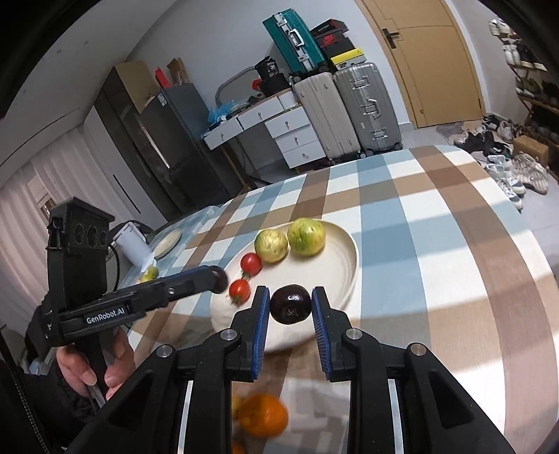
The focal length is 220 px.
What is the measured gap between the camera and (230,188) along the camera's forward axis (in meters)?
2.149

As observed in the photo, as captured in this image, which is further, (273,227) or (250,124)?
(250,124)

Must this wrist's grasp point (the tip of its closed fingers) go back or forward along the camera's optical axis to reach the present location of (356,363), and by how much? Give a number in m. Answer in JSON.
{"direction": "back", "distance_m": 0.063}

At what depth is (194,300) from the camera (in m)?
0.338

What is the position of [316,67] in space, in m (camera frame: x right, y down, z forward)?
(0.207, -1.315, 1.212)

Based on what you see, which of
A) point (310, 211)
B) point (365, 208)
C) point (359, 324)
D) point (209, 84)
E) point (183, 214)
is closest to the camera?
point (359, 324)

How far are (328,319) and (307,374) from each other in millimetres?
116

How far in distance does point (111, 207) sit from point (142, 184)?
82.4 cm

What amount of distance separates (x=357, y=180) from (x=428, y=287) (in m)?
0.272

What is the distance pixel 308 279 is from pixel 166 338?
258 mm

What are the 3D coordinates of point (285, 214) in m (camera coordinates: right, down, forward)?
(-0.008, -0.053, 0.417)

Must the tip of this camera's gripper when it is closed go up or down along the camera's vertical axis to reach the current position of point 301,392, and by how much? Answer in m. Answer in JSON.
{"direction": "down", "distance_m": 0.097}

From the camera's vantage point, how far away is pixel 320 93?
1.301 meters

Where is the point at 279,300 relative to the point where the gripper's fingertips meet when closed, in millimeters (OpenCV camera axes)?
(-7, -2, -6)

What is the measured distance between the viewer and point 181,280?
14.9 centimetres

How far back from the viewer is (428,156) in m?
0.343

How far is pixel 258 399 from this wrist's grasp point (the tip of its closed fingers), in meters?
0.095

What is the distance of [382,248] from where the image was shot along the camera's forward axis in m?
0.242

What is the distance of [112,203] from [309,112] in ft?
10.570

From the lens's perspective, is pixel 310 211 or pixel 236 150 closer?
pixel 310 211

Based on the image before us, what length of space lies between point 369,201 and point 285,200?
0.202m

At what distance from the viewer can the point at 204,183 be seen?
2.124 m

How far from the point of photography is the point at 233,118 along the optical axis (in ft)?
5.154

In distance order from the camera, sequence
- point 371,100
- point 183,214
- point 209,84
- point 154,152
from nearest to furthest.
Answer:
point 371,100, point 209,84, point 154,152, point 183,214

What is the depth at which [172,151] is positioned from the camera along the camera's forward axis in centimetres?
190.6

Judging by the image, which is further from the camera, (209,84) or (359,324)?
(209,84)

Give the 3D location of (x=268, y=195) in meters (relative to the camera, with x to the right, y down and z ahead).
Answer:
(-0.052, -0.118, 0.538)
